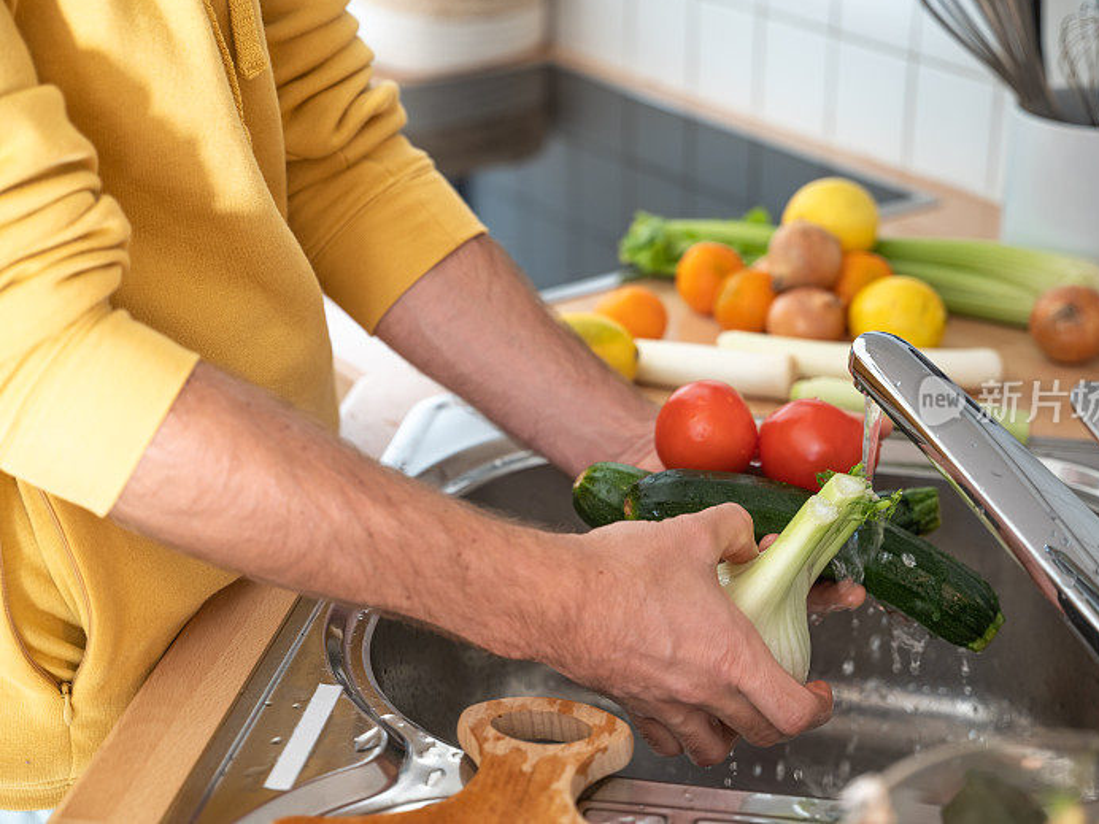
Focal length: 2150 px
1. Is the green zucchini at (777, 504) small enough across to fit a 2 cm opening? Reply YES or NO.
NO
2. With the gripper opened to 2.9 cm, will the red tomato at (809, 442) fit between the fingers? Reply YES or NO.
NO
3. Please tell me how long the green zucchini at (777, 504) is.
24 cm
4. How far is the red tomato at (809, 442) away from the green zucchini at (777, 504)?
4 cm
